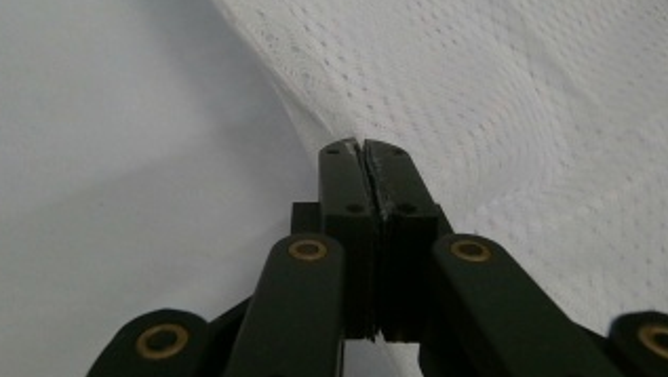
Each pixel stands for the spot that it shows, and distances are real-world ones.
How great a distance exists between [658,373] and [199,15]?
13.8 centimetres

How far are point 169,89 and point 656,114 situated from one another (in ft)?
0.71

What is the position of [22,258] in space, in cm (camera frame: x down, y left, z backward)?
(1.6, 7.2, -10.2)

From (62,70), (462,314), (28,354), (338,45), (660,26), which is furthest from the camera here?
(660,26)

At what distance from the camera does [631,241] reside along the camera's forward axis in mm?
181

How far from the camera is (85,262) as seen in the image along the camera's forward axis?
0.11 m

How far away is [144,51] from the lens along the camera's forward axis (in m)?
0.13

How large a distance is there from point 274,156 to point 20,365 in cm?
7.8

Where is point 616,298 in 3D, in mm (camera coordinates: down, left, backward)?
(40, -102, -171)

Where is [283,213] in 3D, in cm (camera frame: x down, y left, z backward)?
(0.7, 1.5, -13.0)

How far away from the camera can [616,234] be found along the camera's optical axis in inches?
7.04

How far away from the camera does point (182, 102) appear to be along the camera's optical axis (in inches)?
5.04

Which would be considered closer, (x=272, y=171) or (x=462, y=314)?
(x=462, y=314)

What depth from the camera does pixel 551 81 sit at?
0.646ft

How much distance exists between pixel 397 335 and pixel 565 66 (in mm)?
167

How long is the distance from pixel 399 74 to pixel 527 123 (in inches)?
2.24

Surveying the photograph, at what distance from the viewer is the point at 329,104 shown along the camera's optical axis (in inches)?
5.63

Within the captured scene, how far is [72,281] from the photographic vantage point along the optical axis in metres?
0.10

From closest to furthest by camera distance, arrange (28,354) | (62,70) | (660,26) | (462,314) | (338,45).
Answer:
(462,314), (28,354), (62,70), (338,45), (660,26)

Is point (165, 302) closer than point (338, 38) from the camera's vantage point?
Yes

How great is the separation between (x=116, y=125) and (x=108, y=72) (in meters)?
0.02

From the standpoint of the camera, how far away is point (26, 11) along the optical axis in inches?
4.65

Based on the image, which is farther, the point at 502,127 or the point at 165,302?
the point at 502,127
